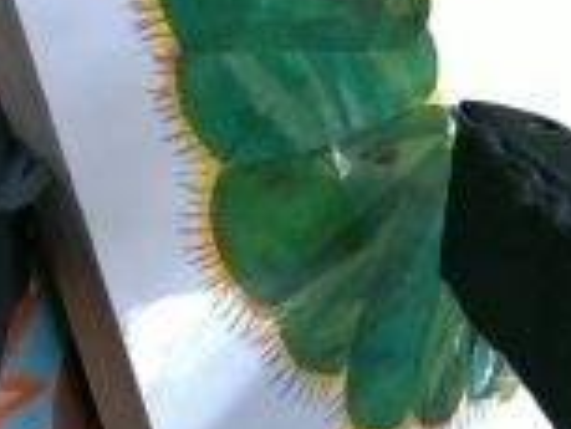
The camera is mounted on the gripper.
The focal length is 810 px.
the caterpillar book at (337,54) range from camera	9.4 cm
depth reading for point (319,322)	9.7 cm
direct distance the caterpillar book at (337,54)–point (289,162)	1.4 cm
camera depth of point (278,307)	9.3 cm
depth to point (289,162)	9.1 cm
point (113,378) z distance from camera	8.7 cm
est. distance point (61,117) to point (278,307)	3.3 cm
